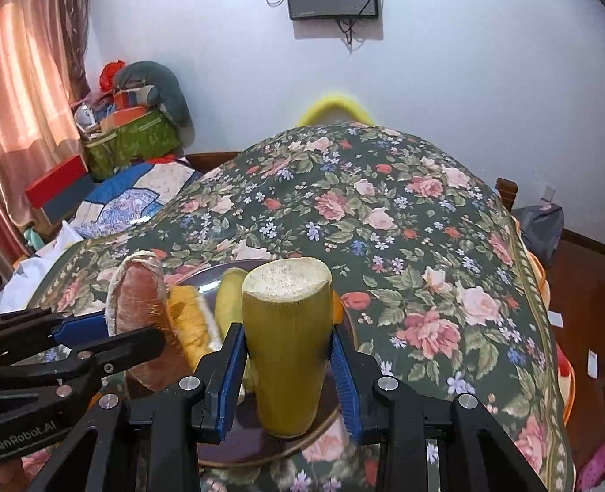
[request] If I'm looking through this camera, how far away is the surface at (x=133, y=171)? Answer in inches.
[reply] 35.2 inches
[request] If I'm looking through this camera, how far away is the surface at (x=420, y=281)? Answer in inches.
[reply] 10.5 inches
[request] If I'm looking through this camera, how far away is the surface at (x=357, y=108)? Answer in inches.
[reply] 46.6 inches
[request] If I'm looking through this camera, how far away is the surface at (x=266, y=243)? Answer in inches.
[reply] 13.1 inches
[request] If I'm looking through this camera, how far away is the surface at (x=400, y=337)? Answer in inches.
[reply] 8.4 inches
